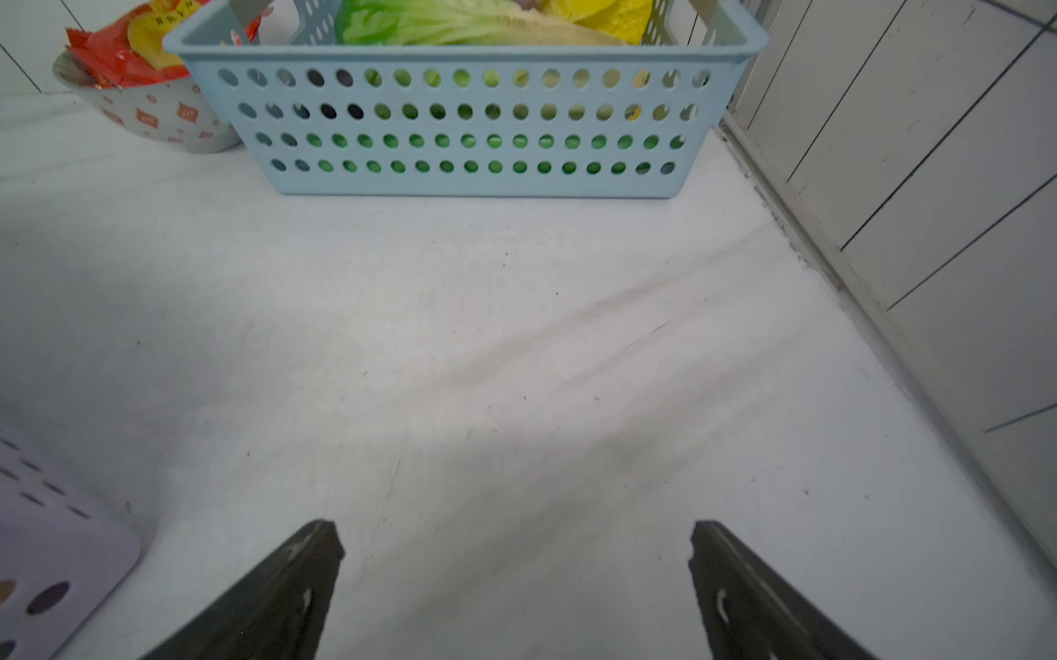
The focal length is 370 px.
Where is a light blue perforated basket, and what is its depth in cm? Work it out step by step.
Pixel: (468, 122)
Edges: (205, 99), (730, 99)
Apparent size = 730 - 205 = 525 px
Real size ~ 27.5 cm
Distance from the camera = focal length * real size / apparent size = 370 * 27.5 / 525 = 19.4 cm
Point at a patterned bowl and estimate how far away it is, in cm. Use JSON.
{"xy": [160, 114], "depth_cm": 22.7}
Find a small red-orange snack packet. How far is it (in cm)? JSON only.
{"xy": [131, 51], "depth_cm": 23.9}
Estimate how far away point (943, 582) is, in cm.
12.8
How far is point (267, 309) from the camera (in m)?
0.193
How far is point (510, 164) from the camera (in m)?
0.221
